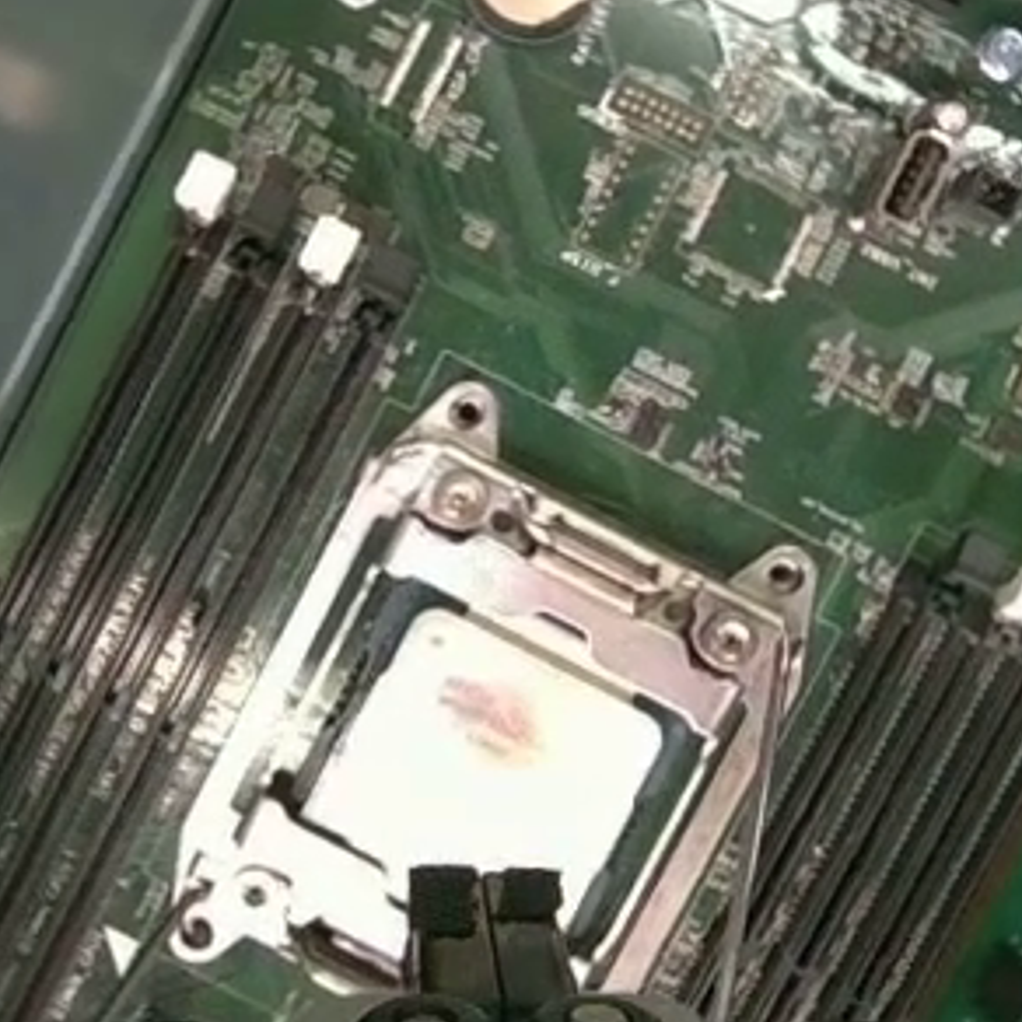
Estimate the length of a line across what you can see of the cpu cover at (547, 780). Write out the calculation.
True size ~ 7.7 cm
Opposite edges: (277, 643), (717, 867)
Size in the image = sqrt((717 - 277)**2 + (867 - 643)**2) = 494 px
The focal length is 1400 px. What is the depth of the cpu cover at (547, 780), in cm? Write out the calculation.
Distance from the camera = focal length * true size / size in the image = 1400 * 7.7 / 494 = 21.8 cm
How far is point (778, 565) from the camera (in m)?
0.22
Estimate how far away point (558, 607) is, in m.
0.21
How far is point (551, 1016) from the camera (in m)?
0.11
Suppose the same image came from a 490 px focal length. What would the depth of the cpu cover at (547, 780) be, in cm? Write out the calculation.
Distance from the camera = focal length * true size / size in the image = 490 * 7.7 / 494 = 7.6 cm
